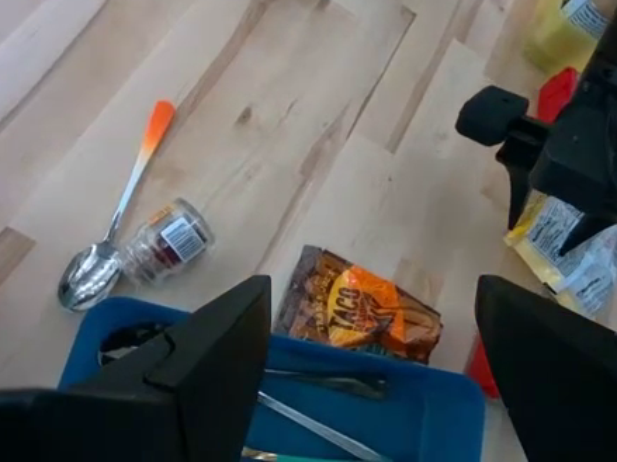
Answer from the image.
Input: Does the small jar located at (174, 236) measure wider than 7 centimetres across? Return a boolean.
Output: false
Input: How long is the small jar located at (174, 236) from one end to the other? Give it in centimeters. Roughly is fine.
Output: 6
